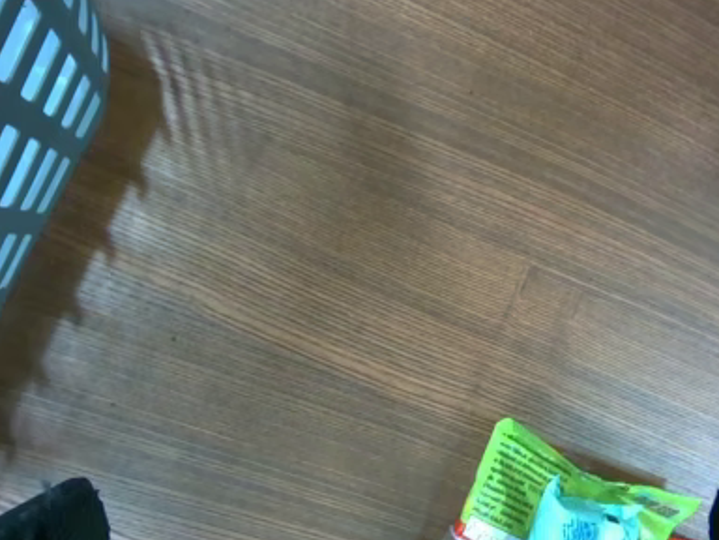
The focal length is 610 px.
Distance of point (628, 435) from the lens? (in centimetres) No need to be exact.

36

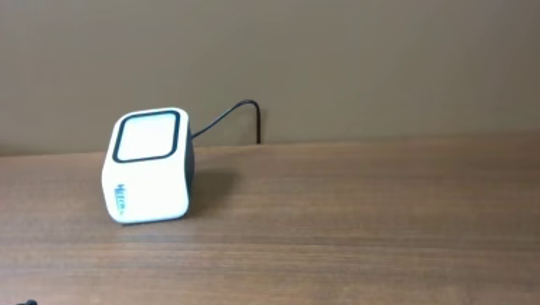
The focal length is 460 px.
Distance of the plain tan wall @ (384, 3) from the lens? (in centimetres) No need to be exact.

55

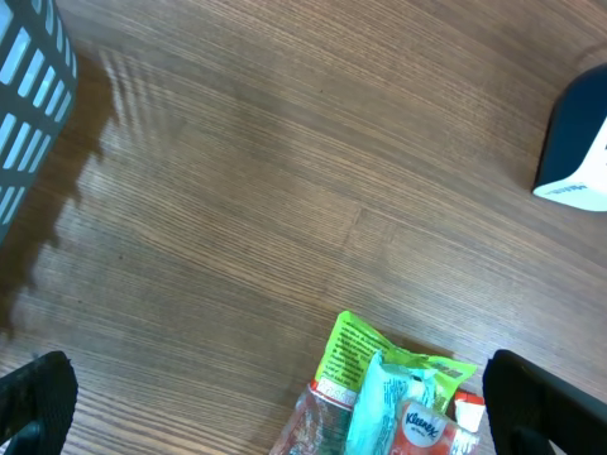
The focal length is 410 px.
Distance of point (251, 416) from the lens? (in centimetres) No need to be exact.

34

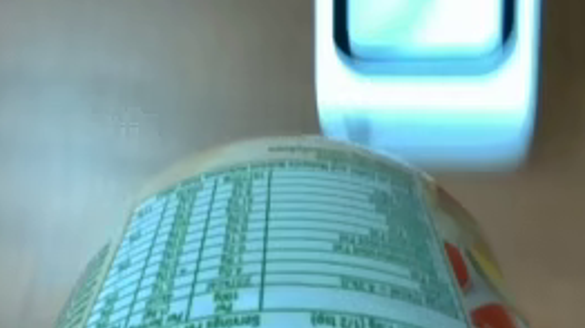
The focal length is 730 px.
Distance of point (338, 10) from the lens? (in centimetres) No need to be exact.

30

